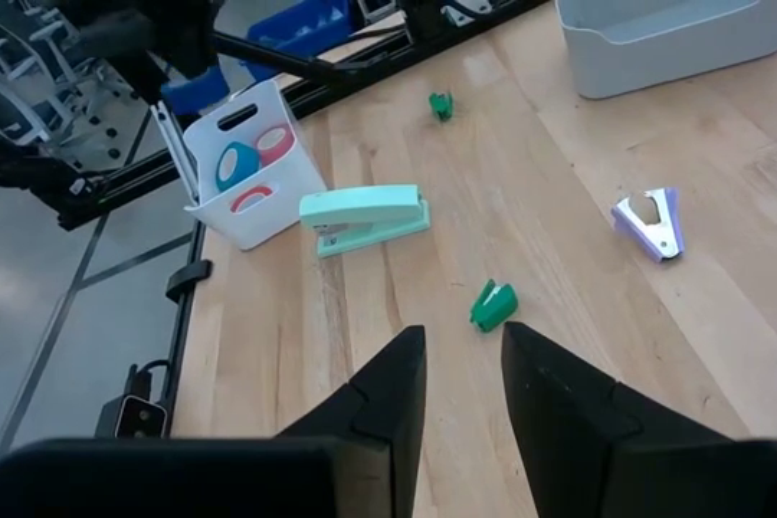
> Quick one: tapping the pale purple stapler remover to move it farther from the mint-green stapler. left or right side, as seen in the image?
left
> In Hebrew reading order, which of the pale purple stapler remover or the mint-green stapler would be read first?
the pale purple stapler remover
